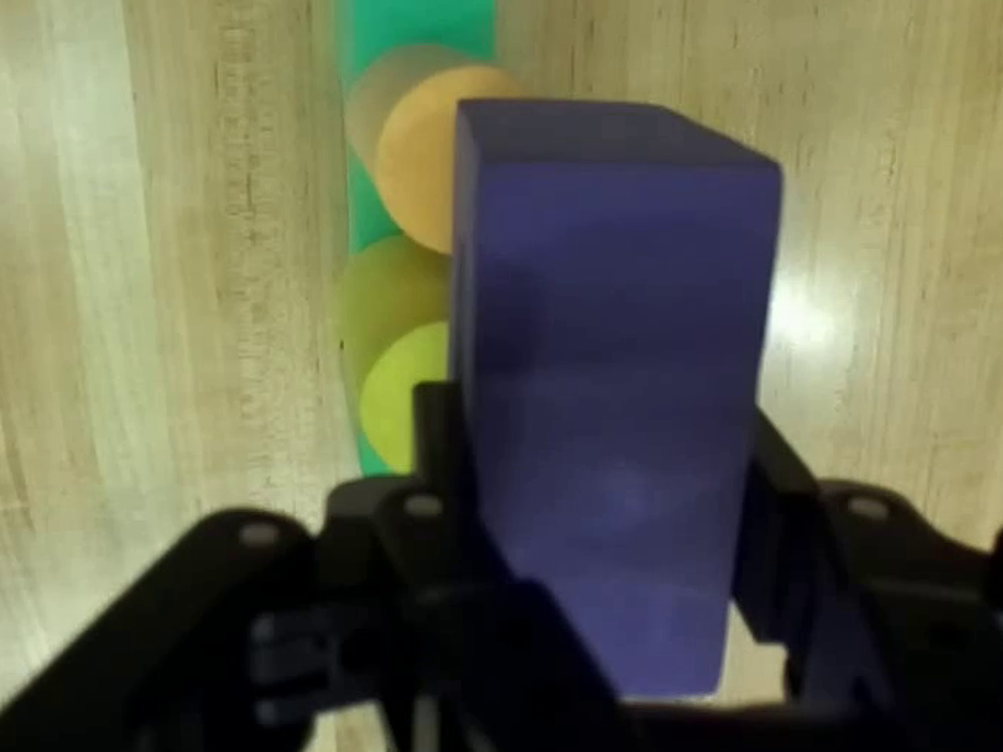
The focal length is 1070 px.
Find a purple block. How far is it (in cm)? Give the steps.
Location: (624, 296)
Edge pixels: (463, 395), (754, 405)
Apparent size = √((754 − 463)² + (405 − 395)²) = 291 px
Real size ≈ 3.9 cm
Distance = focal length × real size / apparent size = 1070 × 3.9 / 291 = 14.3 cm
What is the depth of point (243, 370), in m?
0.387
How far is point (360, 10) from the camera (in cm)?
27.8
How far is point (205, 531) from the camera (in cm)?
11.8
